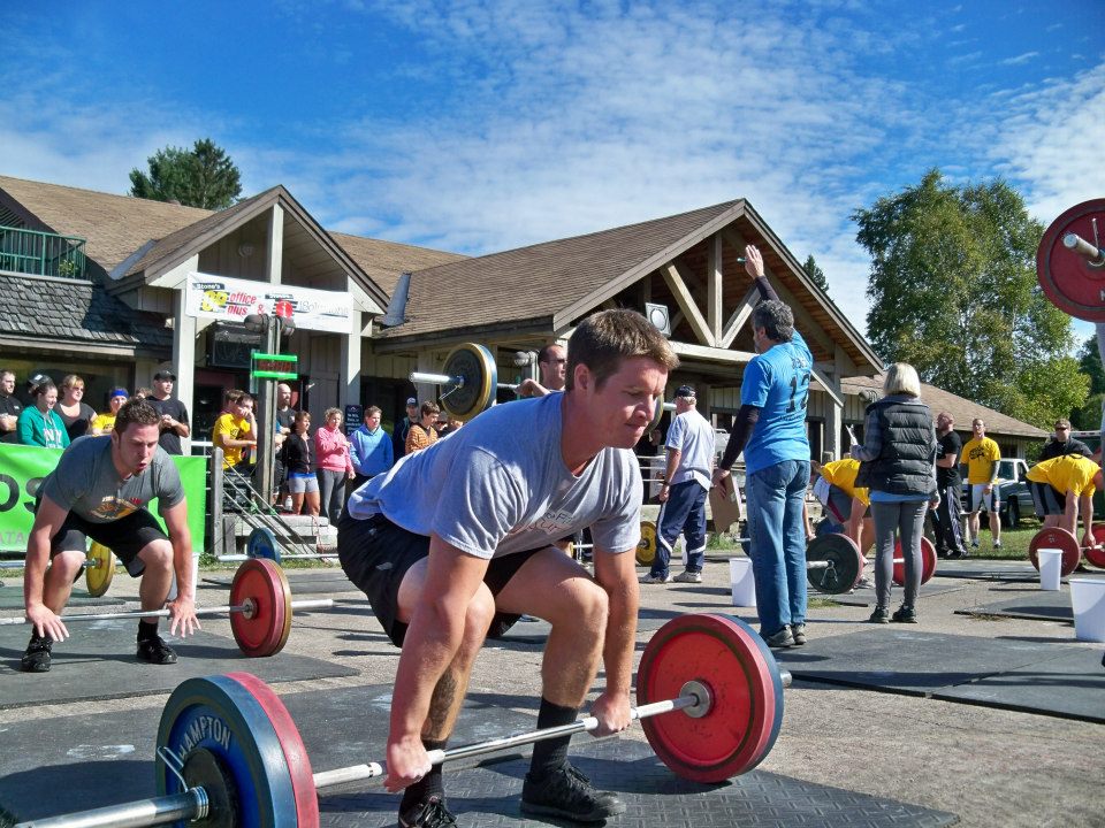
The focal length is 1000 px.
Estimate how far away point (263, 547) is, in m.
5.871
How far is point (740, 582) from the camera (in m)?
6.941
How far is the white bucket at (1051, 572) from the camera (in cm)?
801.6
